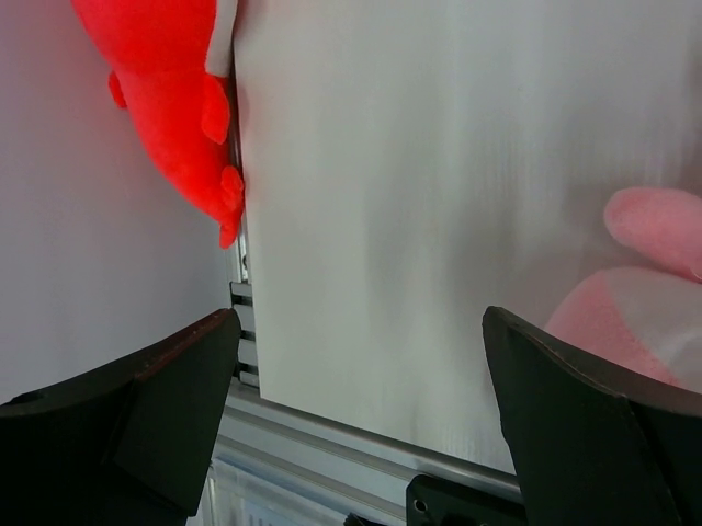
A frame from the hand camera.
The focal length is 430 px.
<question>How much left-right adjustment before the fingers are lined up with the toy at (167,48)?</question>
<answer>Left 4.5 inches.</answer>
<question>How far is the toy at (167,48) in front of your fingers, counting only the direction they point?</question>
<answer>Around 6.9 inches.</answer>
